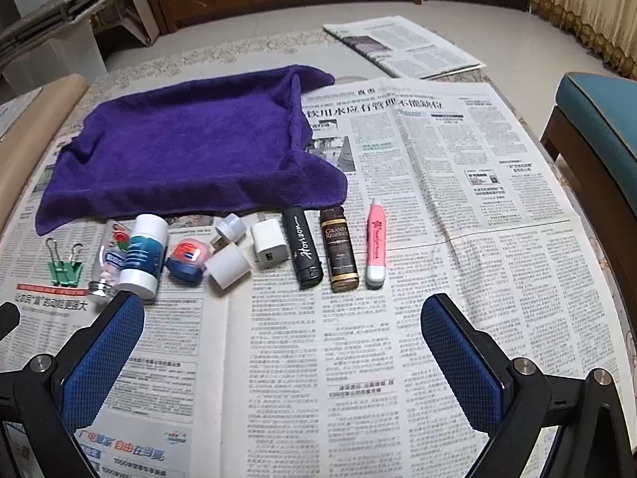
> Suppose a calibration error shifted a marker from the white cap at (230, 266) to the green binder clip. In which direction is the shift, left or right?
left
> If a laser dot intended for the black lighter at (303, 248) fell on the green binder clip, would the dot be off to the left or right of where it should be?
left
